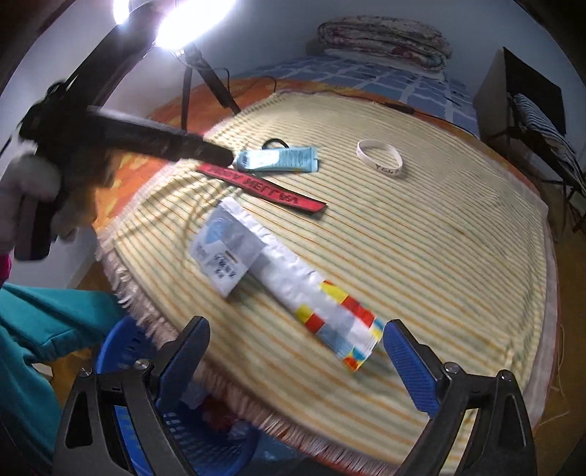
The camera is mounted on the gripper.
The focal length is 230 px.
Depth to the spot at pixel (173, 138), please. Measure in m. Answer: The distance from the camera to the spot at pixel (173, 138) is 0.108 m.
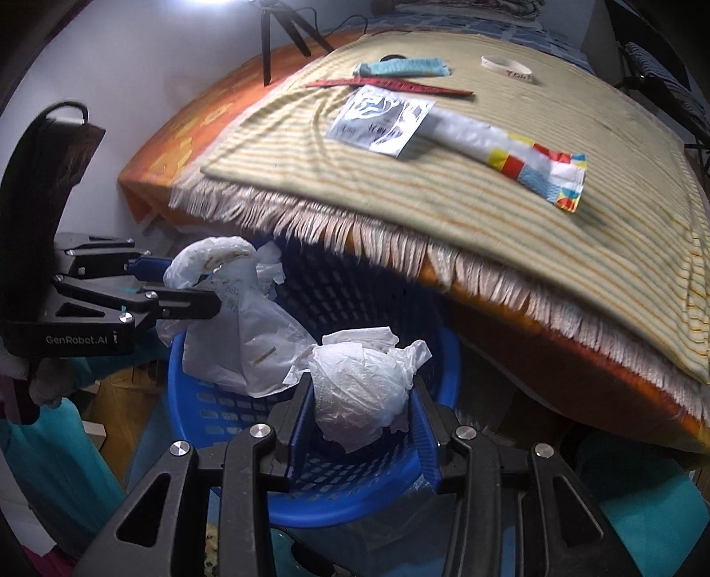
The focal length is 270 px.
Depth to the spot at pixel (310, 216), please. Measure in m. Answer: The distance from the camera to the spot at pixel (310, 216) is 0.167 m.
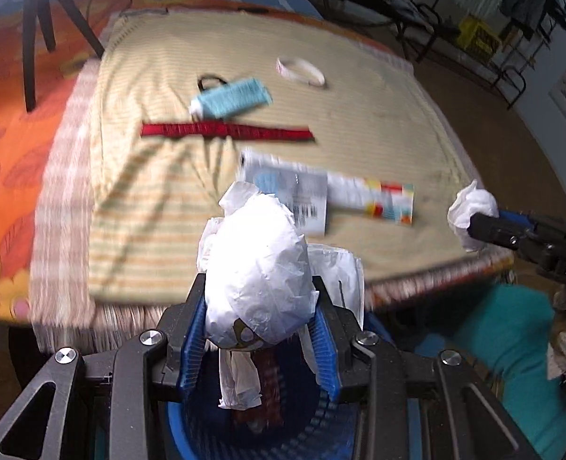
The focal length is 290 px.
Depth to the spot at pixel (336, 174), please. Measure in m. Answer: The distance from the camera to the spot at pixel (336, 174) is 0.315 m.
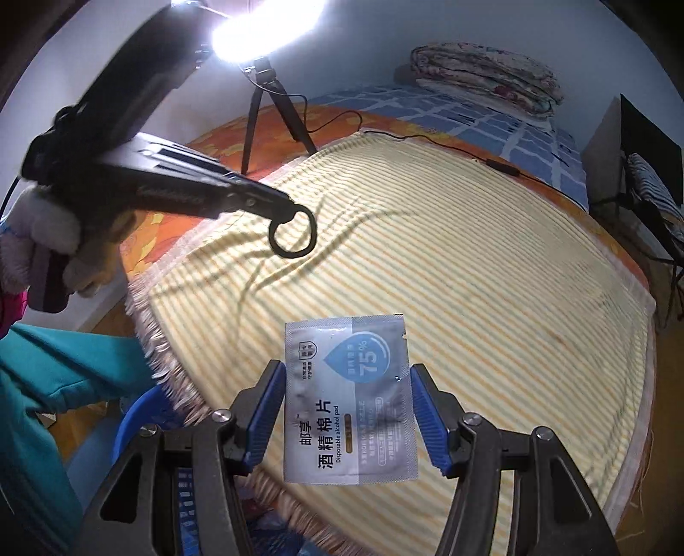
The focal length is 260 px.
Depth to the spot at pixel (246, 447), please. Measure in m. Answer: The distance from the camera to the spot at pixel (246, 447) is 0.067 m.
